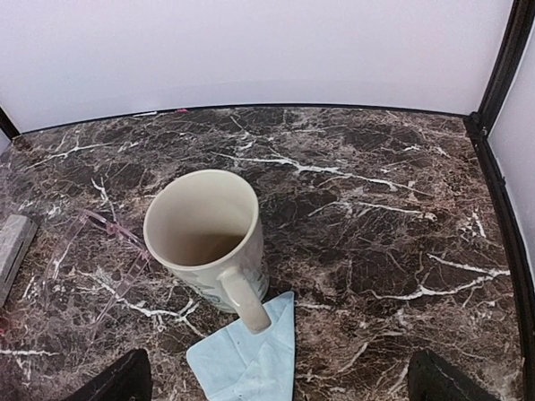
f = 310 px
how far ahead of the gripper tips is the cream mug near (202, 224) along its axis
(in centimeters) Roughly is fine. 19
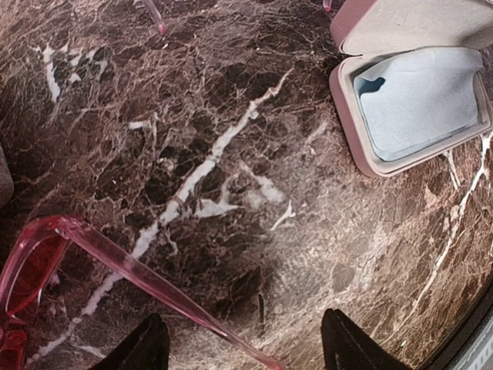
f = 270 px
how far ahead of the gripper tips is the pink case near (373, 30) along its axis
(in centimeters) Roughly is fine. 6
